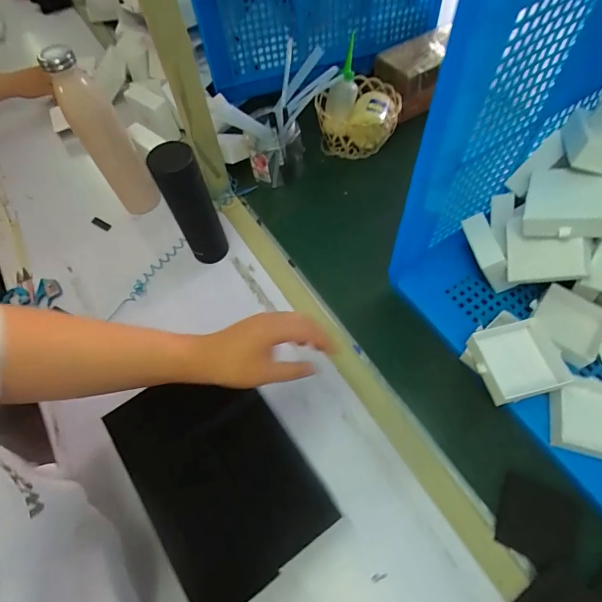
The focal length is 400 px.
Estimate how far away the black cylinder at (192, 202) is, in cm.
62.6
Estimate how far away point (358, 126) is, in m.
0.745
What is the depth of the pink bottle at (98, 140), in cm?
63.3
